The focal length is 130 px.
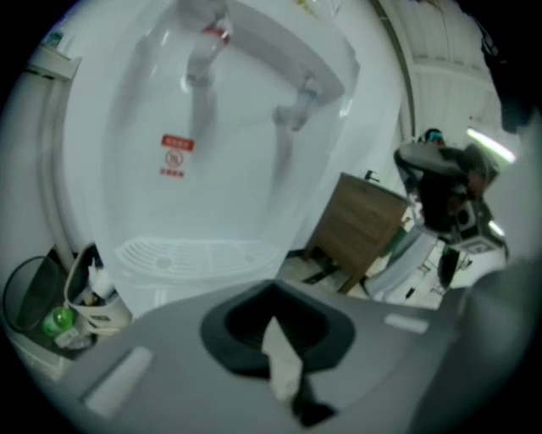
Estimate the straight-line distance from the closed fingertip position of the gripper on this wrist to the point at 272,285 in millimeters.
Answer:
15

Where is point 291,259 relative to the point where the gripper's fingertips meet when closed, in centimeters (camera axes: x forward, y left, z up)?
(84.0, -14.4, -27.9)

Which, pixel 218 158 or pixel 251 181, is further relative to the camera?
pixel 251 181

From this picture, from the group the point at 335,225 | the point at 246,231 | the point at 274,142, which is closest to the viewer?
the point at 274,142

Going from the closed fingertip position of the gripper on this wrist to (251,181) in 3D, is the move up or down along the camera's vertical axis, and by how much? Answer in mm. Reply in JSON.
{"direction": "up", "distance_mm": 103}

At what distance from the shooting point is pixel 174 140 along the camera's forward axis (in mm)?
106

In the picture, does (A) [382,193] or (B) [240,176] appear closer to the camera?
(B) [240,176]

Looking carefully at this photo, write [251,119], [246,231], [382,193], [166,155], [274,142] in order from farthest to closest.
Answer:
1. [382,193]
2. [246,231]
3. [274,142]
4. [251,119]
5. [166,155]

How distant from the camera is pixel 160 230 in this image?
14.1 centimetres

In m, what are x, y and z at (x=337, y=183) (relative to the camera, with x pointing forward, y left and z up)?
(0.791, -0.440, 0.224)

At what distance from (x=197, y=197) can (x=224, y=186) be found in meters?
0.037

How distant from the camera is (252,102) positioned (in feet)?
0.394

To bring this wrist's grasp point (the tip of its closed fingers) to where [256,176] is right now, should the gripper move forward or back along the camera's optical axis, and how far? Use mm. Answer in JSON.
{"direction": "forward", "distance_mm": 66}

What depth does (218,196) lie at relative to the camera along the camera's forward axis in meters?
0.162

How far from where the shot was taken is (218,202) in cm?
16.6

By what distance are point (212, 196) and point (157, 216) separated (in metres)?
0.077

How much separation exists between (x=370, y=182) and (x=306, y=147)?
0.683 m

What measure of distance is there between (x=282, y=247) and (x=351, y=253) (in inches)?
26.70

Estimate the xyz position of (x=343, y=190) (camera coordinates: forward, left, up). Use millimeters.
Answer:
(759, -464, 173)

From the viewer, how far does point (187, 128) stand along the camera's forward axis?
0.348 feet

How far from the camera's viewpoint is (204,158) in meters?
0.131

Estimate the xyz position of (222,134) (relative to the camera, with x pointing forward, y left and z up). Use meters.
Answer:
(0.127, 0.057, 0.095)

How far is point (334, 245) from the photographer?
31.43 inches

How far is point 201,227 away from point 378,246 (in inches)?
31.99

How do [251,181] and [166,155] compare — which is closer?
[166,155]

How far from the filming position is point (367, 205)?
2.093ft

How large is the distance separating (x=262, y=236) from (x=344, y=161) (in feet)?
2.880
